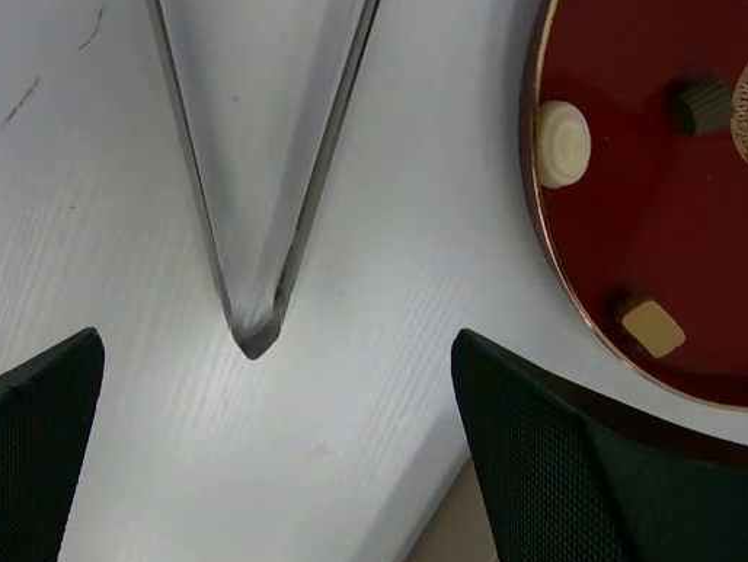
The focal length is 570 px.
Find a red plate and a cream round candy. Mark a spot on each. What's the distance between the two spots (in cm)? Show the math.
Red plate: pixel (648, 8), depth ≈ 25.6 cm
Cream round candy: pixel (565, 141), depth ≈ 25.0 cm
Offset in the image plane ≈ 7.5 cm
Depth offset = 25.6 − 25.0 = 0.6 cm
Total distance = √(offset in the image plane² + depth offset²) = √(7.5² + 0.6²) = 7.5 cm
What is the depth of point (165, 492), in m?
0.280
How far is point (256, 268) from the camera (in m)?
0.262
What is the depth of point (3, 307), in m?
0.251
